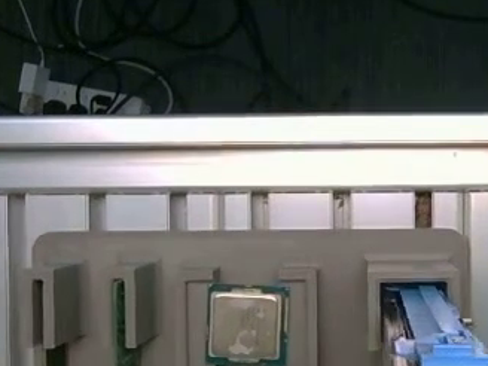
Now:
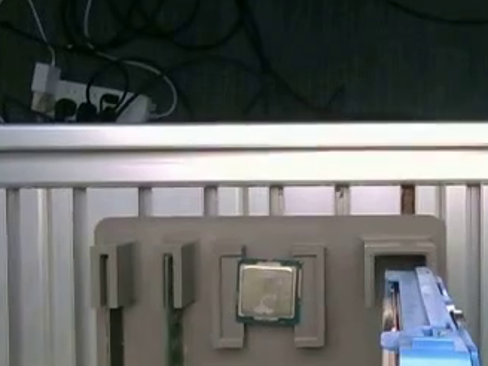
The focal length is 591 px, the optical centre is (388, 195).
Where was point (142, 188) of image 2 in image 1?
[93, 195]
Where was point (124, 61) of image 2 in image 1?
[117, 61]
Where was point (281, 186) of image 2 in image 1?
[266, 193]
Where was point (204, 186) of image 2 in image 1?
[170, 194]
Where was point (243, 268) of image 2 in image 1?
[214, 296]
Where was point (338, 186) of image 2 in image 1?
[337, 193]
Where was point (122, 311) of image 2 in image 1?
[66, 350]
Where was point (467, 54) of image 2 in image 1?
[480, 53]
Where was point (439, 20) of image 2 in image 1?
[450, 17]
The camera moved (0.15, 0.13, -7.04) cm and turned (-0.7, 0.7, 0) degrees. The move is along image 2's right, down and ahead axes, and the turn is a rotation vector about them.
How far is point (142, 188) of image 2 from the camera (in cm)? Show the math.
Same point in image 1: (93, 195)
Lens distortion: small
Without the rotation = (93, 195) rotated by (0.7, -0.7, 0) degrees = (84, 188)
Shift in x = 84 - 142 = -58 px
Pixels from centre = 84 - 388 = -304 px
Depth = (focal length × move right - pixels from centre × move ahead) / shift = (591 × 0.15 - (-304) × (-7.04)) / (-58) = (88.65 - 2140.16) / (-58) = -2051.51 / (-58) = 35.4 cm
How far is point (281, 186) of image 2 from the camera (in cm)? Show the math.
Same point in image 1: (266, 193)
Lens distortion: small
Without the rotation = (266, 193) rotated by (0.7, -0.7, 0) degrees = (258, 186)
Shift in x = 258 - 281 = -23 px
Pixels from centre = 258 - 388 = -130 px
Depth = (focal length × move right - pixels from centre × move ahead) / shift = (591 × 0.15 - (-130) × (-7.04)) / (-23) = (88.65 - 915.2) / (-23) = -826.55 / (-23) = 35.9 cm
